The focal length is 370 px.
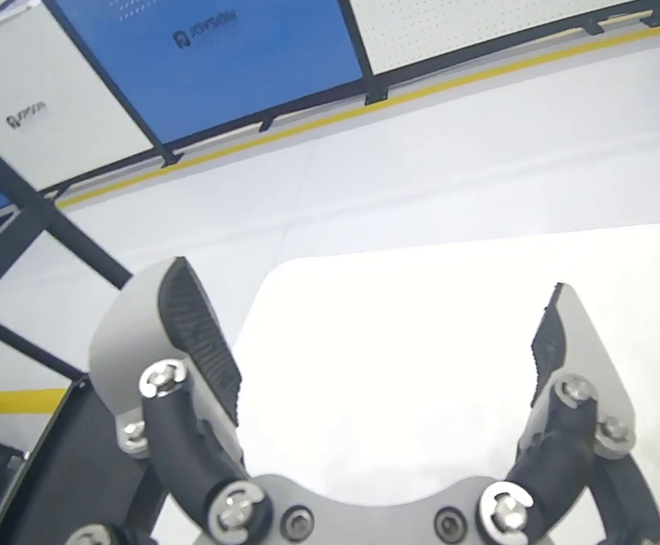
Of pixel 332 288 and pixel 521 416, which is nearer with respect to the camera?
pixel 521 416

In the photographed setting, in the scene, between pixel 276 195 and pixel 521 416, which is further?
pixel 276 195

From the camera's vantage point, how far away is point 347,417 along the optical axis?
10.25 inches

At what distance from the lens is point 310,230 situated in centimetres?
146.2

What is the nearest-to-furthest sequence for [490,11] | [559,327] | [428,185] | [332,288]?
[559,327], [332,288], [428,185], [490,11]

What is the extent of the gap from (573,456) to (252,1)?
7.067ft

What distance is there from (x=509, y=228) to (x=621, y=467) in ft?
3.780

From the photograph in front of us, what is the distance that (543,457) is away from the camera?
70mm

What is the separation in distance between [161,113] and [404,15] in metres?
1.483

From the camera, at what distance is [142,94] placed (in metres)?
2.160

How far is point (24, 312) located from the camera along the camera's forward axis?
6.008 ft

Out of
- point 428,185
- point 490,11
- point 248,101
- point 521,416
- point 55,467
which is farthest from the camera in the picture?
point 248,101

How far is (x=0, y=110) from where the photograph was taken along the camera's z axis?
2359mm

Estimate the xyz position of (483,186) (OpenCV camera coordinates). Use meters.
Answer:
(0.548, -0.307, 1.258)

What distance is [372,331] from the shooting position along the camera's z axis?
0.298 meters

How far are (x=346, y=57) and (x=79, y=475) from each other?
198.0cm

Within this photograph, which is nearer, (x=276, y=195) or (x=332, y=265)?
(x=332, y=265)

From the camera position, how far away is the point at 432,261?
320 mm

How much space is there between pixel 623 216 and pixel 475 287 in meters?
1.001

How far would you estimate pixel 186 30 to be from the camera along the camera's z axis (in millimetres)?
1861

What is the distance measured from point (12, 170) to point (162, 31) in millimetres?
1974

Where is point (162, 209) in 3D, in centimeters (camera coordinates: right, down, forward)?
(-89.8, -33.8, 206.0)

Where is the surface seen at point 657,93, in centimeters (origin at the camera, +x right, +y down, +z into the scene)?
(124.8, -69.2, 121.0)
